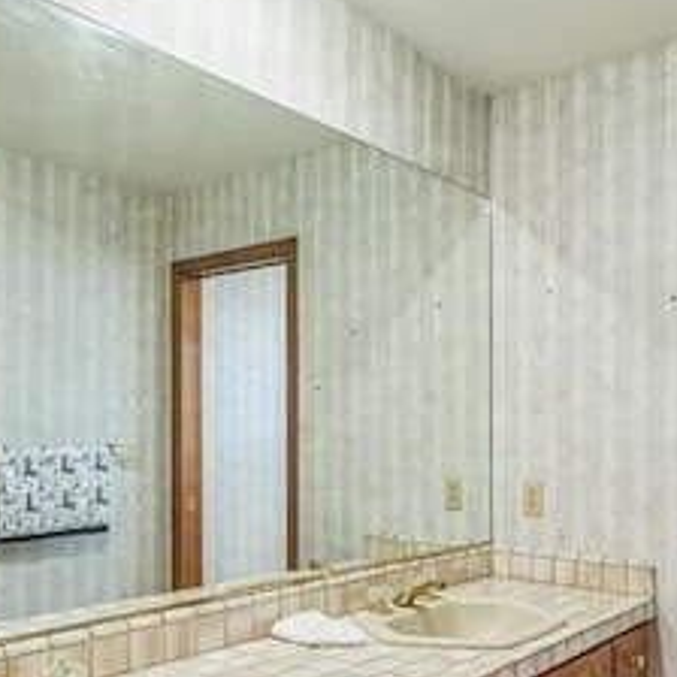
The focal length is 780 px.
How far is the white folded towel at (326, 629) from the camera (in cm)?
181.4
